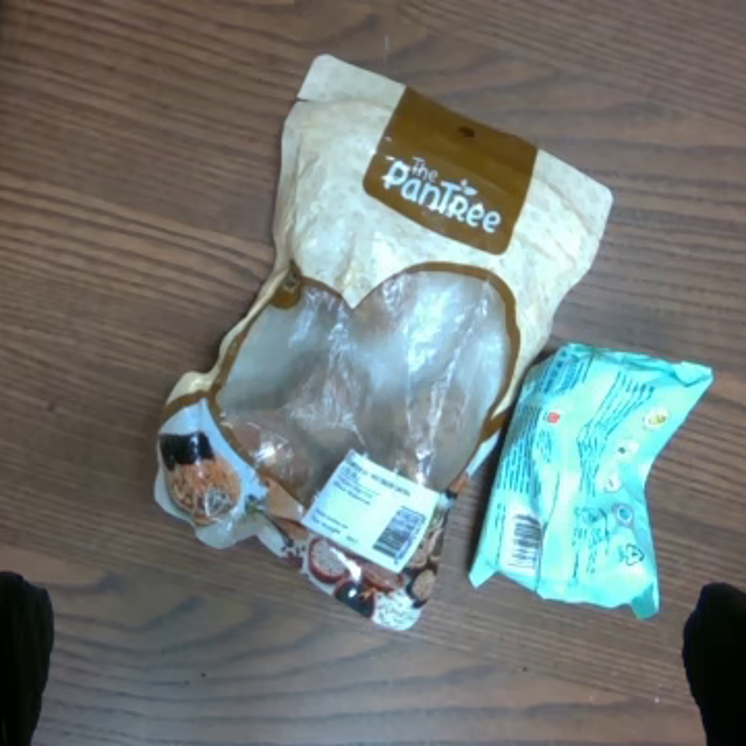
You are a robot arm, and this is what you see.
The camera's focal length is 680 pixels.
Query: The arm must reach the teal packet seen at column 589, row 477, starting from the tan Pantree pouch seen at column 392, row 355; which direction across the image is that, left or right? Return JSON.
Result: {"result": "right"}
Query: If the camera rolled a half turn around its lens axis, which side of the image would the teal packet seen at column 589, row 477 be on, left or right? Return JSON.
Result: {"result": "left"}
